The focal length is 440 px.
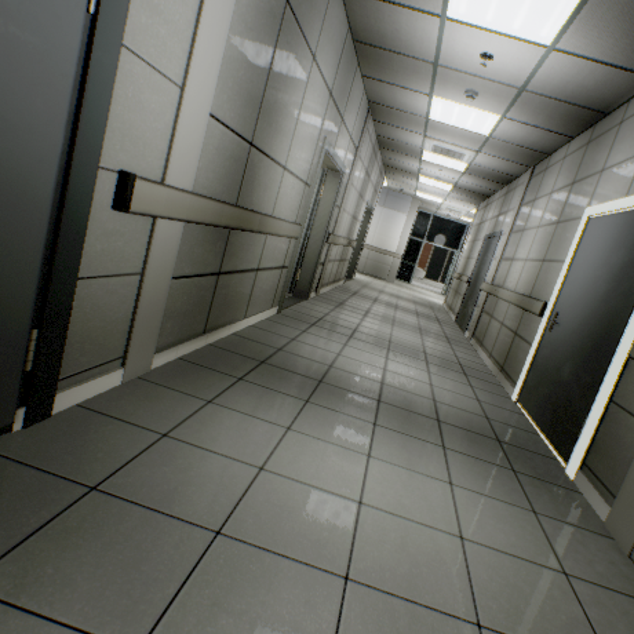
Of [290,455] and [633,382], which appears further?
[633,382]

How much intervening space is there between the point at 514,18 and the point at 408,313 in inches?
251

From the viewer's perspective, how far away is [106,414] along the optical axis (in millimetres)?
2276

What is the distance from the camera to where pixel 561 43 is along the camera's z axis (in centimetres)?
367

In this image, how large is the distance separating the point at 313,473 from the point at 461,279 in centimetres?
1029

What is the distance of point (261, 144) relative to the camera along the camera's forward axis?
354 cm

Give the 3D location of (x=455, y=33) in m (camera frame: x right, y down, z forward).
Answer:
(1.34, -2.69, 4.14)

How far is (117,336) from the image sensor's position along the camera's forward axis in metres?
2.49

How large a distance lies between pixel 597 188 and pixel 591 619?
4081 mm

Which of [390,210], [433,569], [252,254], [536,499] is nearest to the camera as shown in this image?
[433,569]

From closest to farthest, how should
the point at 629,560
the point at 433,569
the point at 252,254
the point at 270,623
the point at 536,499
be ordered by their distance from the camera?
1. the point at 270,623
2. the point at 433,569
3. the point at 629,560
4. the point at 536,499
5. the point at 252,254

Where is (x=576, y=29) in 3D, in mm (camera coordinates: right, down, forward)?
(2109, -2321, 3417)

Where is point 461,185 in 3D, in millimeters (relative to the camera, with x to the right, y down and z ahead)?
(3756, -3386, 11129)

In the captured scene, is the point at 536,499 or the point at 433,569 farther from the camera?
the point at 536,499

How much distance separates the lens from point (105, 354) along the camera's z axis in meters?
2.44

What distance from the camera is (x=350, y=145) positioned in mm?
6912

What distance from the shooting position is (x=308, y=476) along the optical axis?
218 centimetres

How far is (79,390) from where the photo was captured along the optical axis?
90.0 inches

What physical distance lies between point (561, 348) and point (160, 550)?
371 centimetres

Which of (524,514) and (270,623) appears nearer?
(270,623)

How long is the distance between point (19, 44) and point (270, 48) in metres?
2.09

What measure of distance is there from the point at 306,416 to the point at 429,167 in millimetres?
8959

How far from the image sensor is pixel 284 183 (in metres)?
4.40
